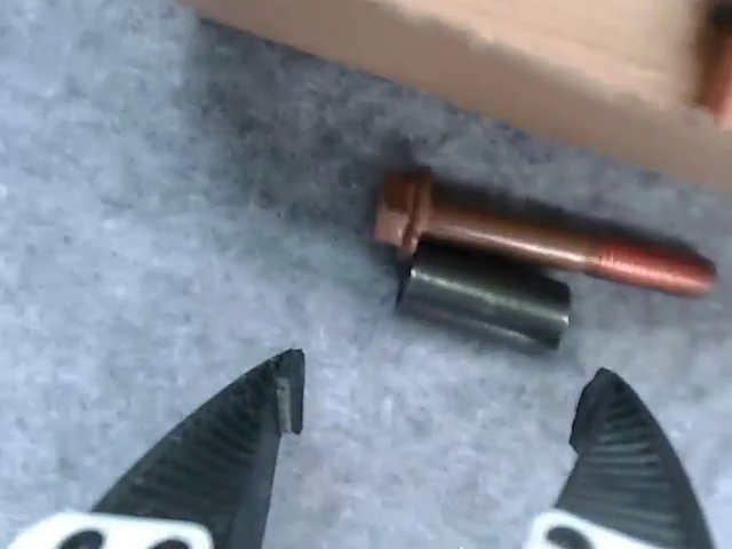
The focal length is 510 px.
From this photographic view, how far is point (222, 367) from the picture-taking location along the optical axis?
0.459 feet

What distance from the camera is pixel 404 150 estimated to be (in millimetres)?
124

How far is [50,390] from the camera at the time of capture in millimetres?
146

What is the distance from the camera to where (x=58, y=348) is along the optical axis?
5.63 inches

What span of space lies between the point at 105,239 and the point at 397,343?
8.1 centimetres

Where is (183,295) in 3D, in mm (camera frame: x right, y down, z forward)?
(-50, 6, 137)

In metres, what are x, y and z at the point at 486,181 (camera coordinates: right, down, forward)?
(0.027, -0.022, 0.124)

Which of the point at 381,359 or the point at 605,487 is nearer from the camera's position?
the point at 605,487

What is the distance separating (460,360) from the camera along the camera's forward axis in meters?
0.133

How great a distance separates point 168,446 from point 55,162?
0.281 ft

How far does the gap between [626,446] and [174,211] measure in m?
0.114

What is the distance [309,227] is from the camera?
0.130 metres

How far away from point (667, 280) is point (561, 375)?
0.034 metres

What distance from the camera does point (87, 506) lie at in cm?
15.3

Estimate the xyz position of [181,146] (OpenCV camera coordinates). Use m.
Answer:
(-0.048, -0.032, 0.129)

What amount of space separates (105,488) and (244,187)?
3.88 inches

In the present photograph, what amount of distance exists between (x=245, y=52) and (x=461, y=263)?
0.236ft

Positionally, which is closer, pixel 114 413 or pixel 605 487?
pixel 605 487

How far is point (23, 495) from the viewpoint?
0.506 ft

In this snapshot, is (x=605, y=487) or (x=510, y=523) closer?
(x=605, y=487)

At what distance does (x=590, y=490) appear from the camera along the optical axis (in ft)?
0.272
